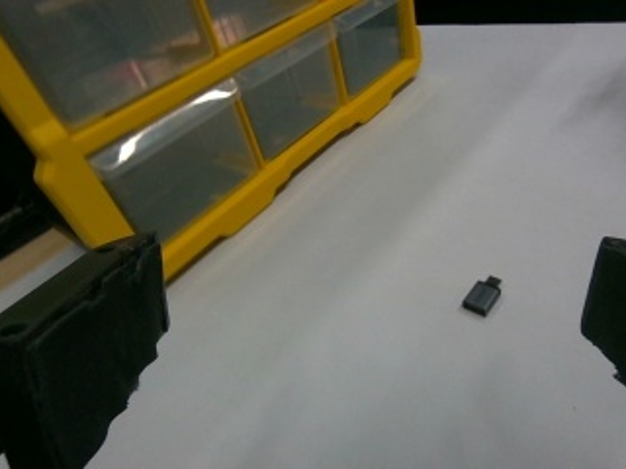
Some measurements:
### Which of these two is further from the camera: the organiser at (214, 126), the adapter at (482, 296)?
The organiser.

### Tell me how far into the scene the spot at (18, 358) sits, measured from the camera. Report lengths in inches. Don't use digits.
Two inches.

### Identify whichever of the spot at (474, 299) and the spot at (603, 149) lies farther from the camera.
The spot at (603, 149).

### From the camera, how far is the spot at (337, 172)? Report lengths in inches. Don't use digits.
Fifteen inches.

